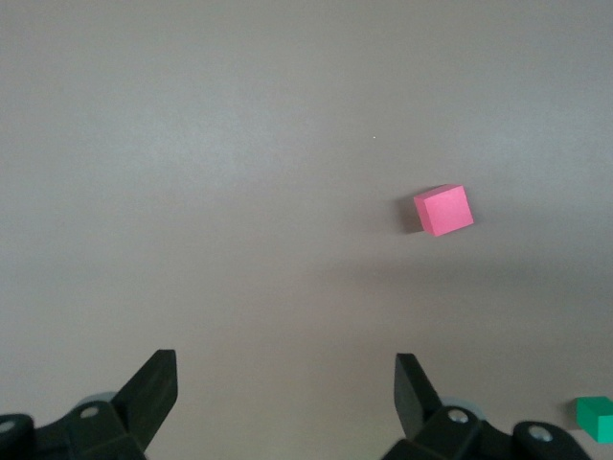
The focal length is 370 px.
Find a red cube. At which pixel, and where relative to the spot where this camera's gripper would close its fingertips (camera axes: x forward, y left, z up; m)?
(442,210), offset (0.379, -0.206, 0.097)

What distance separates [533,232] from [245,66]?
0.534 metres

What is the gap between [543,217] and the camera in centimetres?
59.8

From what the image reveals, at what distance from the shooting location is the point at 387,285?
2.051ft

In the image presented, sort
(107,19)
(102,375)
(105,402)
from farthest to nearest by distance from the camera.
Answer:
(102,375), (107,19), (105,402)

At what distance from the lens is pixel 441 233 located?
0.549m

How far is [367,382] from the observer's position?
2.148ft

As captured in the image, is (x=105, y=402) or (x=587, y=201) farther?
(x=587, y=201)

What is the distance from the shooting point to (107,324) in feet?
2.148

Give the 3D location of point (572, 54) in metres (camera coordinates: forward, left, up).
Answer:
(0.557, -0.398, 0.272)

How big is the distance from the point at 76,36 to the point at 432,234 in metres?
0.647

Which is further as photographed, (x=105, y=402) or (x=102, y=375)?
(x=102, y=375)

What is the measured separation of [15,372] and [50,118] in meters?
0.463

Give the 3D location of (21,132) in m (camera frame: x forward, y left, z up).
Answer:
(0.605, 0.474, 0.167)

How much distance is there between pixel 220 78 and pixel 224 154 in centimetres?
11.8

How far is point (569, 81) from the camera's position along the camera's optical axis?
0.564 meters

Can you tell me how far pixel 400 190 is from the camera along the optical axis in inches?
23.59

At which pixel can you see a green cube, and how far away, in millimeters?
[596,418], 607 millimeters

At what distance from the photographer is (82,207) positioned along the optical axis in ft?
2.040
